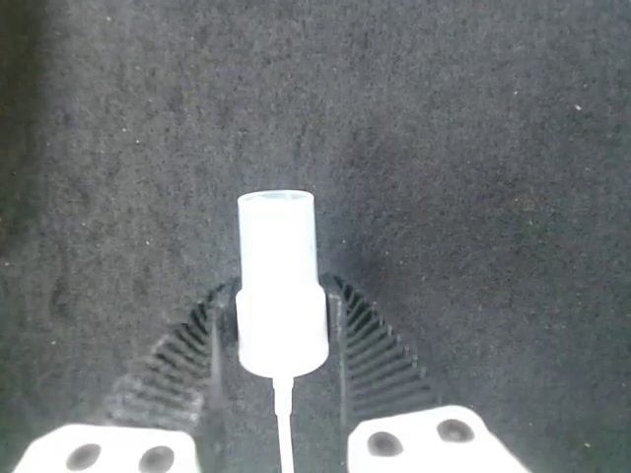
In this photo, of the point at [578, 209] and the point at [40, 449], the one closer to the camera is the point at [40, 449].
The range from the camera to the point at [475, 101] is 149 millimetres.
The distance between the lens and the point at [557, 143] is 150 millimetres.
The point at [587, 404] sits 159 millimetres from the camera.
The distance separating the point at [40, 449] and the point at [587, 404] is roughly 169 millimetres.
